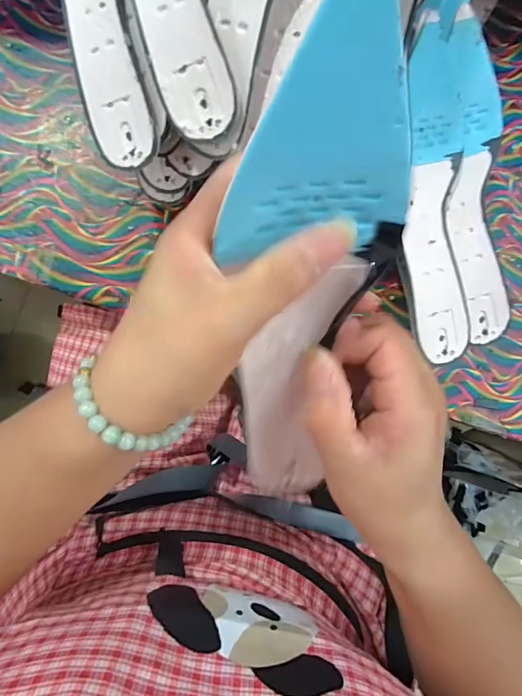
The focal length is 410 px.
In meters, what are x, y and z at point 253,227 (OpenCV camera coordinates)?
(-0.003, -0.049, 0.164)

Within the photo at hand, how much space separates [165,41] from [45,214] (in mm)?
186

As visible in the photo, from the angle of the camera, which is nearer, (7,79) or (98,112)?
(98,112)

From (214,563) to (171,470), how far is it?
0.117m

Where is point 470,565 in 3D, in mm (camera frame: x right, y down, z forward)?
(125, 128, 251)

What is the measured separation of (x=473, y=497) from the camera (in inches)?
42.30

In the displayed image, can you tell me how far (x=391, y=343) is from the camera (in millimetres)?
197

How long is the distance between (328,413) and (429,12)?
31.1 centimetres

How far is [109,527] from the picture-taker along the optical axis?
389 millimetres

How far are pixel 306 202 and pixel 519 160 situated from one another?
1.209ft

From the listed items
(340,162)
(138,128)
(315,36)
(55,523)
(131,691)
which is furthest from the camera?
(138,128)

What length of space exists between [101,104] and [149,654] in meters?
0.332

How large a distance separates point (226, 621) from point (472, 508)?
103.0 centimetres

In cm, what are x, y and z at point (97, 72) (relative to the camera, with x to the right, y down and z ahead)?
(-11.0, -18.7, 27.2)

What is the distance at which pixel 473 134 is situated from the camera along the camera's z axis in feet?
1.079

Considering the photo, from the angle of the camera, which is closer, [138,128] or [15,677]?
[15,677]

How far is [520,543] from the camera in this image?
111.2 centimetres

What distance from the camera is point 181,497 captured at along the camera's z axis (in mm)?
432

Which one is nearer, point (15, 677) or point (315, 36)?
point (315, 36)

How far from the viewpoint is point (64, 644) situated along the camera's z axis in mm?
224

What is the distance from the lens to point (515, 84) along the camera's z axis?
0.399 m

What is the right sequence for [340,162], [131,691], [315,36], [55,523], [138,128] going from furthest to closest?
[138,128]
[55,523]
[131,691]
[340,162]
[315,36]

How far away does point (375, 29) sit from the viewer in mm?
112
